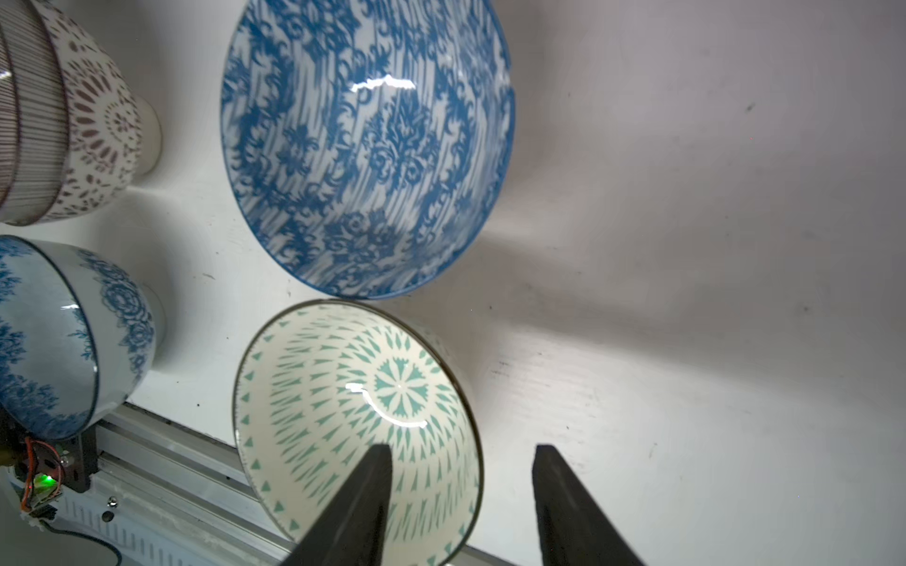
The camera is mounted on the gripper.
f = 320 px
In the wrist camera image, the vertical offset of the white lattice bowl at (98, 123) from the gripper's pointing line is 8.3 cm up.
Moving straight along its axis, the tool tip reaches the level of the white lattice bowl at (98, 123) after 10.3 cm.
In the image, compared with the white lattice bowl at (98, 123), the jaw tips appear lower.
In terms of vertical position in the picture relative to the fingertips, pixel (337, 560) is further down.
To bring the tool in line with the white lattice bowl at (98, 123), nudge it left.
